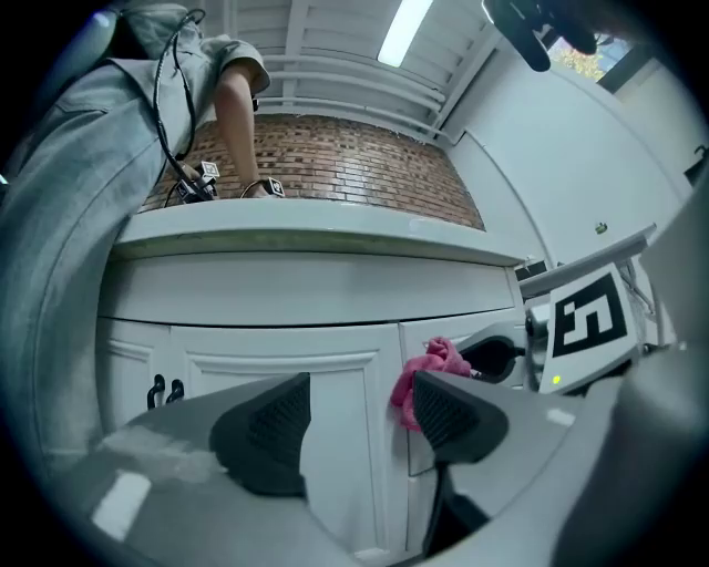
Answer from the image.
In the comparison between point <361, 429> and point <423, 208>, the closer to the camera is point <361, 429>.
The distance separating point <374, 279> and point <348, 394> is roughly 14.2 cm.
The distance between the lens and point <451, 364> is 14.8 cm.
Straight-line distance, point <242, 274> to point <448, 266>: 29.6 cm.
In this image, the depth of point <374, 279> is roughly 21.3 cm.
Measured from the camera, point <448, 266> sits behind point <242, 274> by 8.1 cm.
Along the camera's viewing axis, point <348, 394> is 16.9 cm out.
